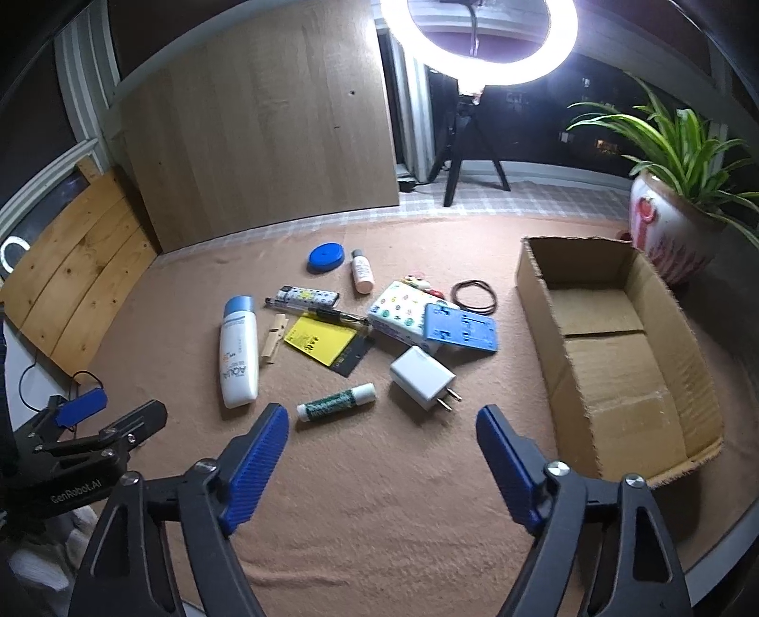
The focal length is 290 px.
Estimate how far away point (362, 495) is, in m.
0.204
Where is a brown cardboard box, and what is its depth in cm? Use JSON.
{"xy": [628, 382], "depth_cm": 21.0}
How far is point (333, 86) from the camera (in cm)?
33.2
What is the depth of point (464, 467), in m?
0.206
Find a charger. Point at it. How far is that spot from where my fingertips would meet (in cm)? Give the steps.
Where the fingertips would meet: pixel (383, 410), depth ≈ 12.9 cm
Charger: pixel (422, 378), depth ≈ 23.7 cm
Ahead = object depth − fingertip depth = 23.7 − 12.9 = 10.8 cm
Right of the fingertips ≈ 3.3 cm
Down from the fingertips ≈ 0.3 cm
Distance = √(ahead² + right² + down²) = √(10.8² + 3.3² + 0.3²) = 11.3 cm
